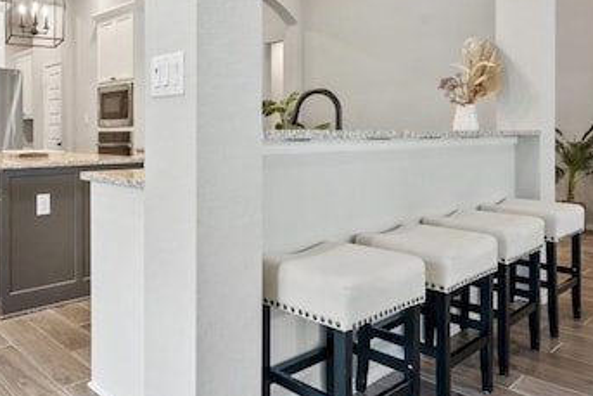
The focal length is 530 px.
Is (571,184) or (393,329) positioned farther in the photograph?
(571,184)

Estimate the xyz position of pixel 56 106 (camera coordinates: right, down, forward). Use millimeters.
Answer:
(-3253, -1236, 6657)

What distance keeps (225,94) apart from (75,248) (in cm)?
219

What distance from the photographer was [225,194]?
1.46m

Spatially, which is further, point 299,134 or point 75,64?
point 75,64

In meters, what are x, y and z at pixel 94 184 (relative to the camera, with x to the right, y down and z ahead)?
(-0.80, -0.05, 1.99)

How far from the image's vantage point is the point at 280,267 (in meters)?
1.68

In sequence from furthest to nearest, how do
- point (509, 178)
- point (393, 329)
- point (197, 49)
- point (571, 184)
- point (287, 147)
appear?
point (571, 184)
point (509, 178)
point (393, 329)
point (287, 147)
point (197, 49)

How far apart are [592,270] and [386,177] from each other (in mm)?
2634

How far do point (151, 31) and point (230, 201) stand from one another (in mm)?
543

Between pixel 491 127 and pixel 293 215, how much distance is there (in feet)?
14.7

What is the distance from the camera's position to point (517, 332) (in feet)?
10.1

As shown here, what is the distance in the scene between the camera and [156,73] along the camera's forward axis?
1430 millimetres

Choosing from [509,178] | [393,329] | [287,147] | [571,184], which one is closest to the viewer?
[287,147]

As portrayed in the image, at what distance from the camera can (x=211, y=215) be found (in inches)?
56.0

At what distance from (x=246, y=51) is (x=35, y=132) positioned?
678 cm

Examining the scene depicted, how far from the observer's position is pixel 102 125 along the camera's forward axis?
19.8 ft

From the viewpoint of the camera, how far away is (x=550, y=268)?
2945 millimetres

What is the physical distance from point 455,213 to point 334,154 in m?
1.01

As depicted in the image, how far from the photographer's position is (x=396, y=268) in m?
1.74

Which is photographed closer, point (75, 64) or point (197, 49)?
point (197, 49)

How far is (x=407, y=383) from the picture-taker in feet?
6.03

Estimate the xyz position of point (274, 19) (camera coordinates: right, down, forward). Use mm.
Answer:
(-362, -2734, 7981)
